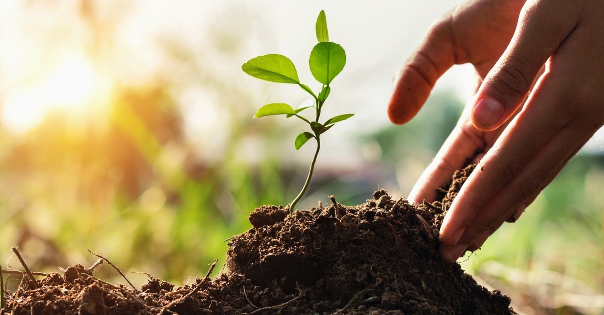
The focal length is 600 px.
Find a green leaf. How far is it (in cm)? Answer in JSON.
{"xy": [272, 69], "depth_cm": 37.2}
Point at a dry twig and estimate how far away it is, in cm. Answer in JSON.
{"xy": [195, 288], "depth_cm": 32.9}
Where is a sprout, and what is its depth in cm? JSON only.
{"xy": [288, 74], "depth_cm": 37.4}
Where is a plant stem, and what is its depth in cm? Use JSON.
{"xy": [308, 177], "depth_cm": 38.5}
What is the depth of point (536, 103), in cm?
37.4
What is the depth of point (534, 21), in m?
0.365
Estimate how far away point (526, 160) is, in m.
0.376
